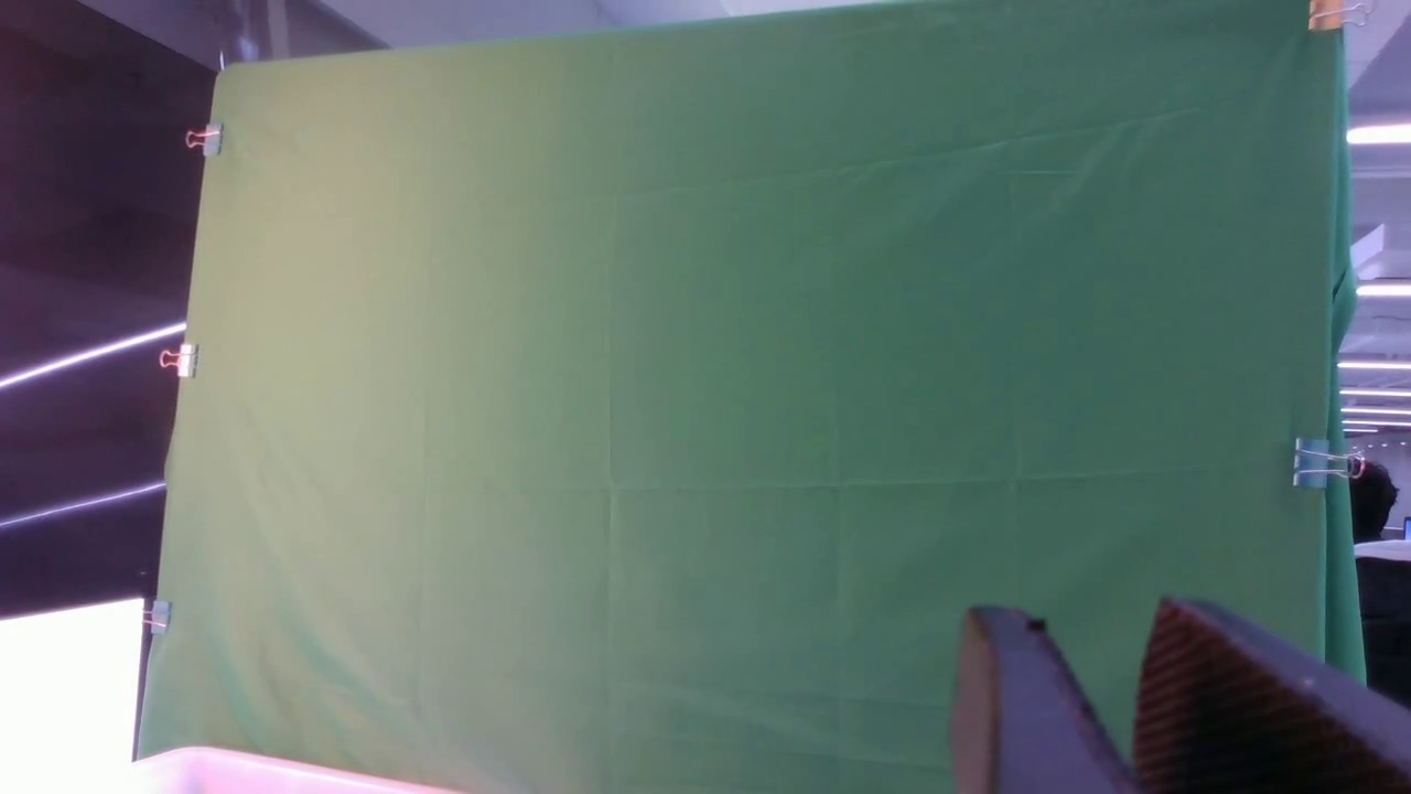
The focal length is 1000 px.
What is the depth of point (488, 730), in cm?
84.0
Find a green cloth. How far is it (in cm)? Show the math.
Pixel: (715, 385)
Opposite edges: (179, 396), (1336, 396)
Size in the image = 1336 − 179 = 1157 px
Physical size ≈ 97.6 cm
Depth = focal length × physical size ÷ size in the image = 1000 × 97.6 ÷ 1157 = 84.4 cm
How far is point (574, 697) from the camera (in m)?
0.82
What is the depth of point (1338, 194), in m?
0.69
